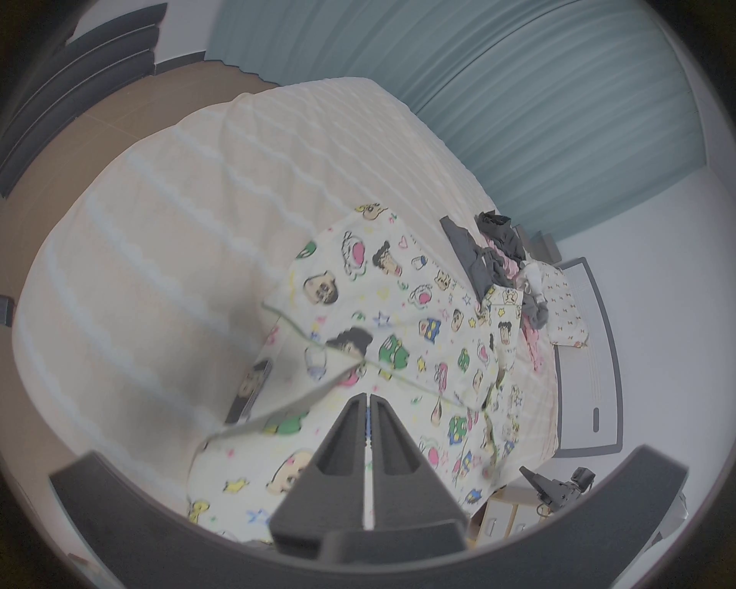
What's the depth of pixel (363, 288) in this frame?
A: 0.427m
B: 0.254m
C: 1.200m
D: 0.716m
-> B
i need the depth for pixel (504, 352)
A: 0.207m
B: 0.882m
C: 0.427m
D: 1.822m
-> C
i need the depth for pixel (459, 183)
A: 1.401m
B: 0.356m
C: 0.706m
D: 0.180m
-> C
